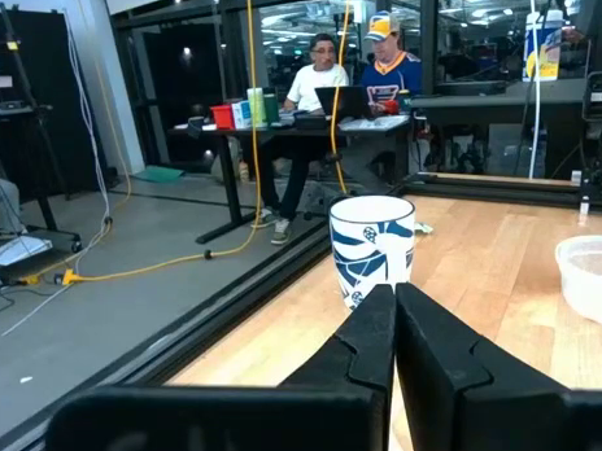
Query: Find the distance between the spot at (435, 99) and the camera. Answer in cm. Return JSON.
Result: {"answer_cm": 109.2}
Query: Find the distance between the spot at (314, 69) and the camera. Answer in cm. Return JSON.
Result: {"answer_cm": 300.3}
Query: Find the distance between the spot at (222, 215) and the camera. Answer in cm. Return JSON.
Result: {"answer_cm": 367.2}
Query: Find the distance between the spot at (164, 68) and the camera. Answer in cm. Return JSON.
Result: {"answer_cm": 456.3}
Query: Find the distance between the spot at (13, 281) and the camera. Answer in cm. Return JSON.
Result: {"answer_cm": 280.4}
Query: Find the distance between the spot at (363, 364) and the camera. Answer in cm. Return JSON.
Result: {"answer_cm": 6.3}
